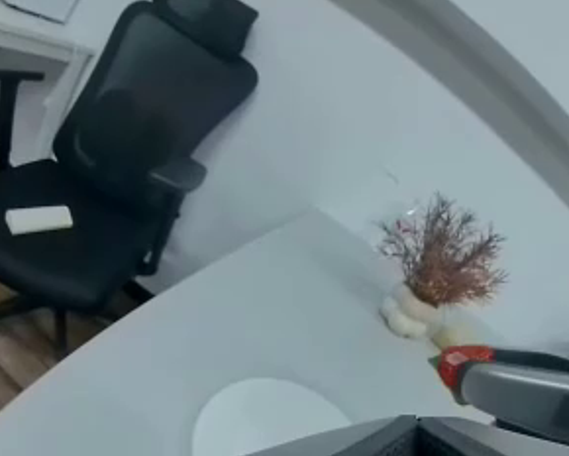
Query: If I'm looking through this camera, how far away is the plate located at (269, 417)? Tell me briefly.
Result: Depth: 22.4 cm.
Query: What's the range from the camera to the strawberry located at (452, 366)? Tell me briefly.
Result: It's roughly 13.5 cm from the lens.
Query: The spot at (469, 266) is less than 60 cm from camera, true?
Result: yes
